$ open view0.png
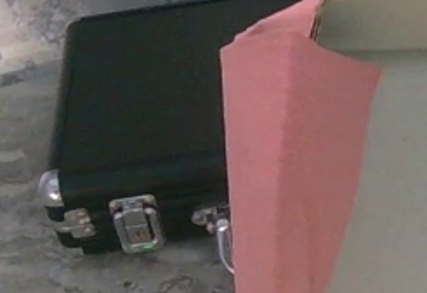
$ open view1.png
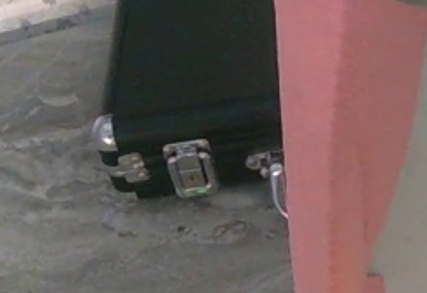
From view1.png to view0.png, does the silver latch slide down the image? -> yes
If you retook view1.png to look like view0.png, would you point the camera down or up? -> up
